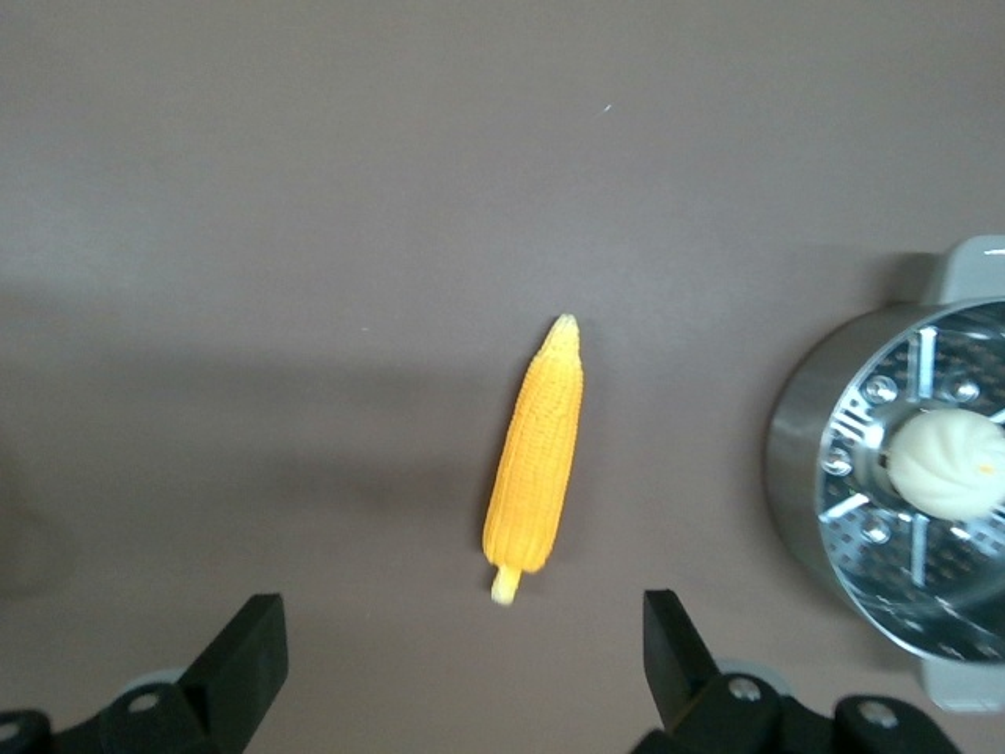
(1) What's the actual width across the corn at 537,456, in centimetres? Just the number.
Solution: 4.8
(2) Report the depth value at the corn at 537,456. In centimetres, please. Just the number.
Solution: 39.7
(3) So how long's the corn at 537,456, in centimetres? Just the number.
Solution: 20.4
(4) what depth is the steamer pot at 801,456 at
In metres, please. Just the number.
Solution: 0.384
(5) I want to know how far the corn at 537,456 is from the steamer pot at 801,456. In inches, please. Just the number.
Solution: 6.6
